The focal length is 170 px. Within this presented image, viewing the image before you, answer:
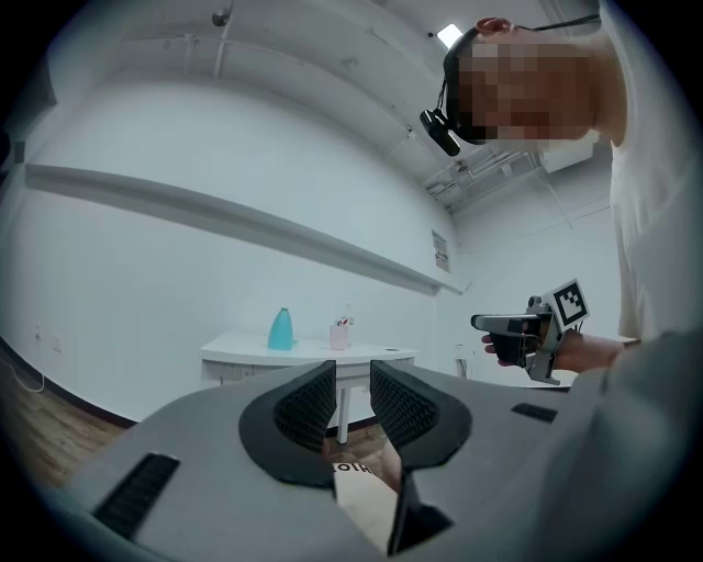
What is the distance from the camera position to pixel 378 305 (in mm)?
1551

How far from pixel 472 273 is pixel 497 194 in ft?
5.390

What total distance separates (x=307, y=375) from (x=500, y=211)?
12.048 feet

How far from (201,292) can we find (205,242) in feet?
1.074

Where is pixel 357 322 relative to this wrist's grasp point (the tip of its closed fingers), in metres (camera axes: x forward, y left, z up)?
(1.265, -0.019, -0.296)

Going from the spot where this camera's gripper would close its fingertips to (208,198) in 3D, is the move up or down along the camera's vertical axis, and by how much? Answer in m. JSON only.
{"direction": "up", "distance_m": 0.574}

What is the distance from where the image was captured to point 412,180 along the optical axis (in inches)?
92.77

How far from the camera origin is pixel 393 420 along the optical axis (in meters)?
0.074

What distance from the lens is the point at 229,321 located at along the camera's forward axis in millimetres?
846

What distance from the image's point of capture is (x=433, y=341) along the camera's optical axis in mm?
1981

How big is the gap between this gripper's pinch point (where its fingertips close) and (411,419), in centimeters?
5.3

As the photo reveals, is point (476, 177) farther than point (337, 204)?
Yes

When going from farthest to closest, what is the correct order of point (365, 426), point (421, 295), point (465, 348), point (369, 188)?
point (465, 348)
point (421, 295)
point (369, 188)
point (365, 426)

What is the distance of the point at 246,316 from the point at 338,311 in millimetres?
667

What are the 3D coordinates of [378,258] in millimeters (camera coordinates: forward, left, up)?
(1532, -225, 210)

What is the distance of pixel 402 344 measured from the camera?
1.640 meters

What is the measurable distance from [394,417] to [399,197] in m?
2.283

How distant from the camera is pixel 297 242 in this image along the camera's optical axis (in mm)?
1219

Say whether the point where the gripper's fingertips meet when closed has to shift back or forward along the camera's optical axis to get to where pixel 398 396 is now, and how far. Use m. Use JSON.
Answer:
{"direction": "back", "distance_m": 0.036}

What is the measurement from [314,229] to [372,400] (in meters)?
1.183

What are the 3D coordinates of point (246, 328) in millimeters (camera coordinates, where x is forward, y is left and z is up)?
(894, 660, -294)

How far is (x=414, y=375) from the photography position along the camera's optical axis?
0.079m

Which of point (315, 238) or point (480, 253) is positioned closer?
point (315, 238)

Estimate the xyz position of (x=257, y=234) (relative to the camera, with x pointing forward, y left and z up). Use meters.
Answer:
(1.053, 0.682, 0.330)

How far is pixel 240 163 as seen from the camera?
900 millimetres

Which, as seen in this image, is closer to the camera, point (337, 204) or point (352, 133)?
point (337, 204)

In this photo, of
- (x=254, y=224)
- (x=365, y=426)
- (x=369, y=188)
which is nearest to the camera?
(x=254, y=224)
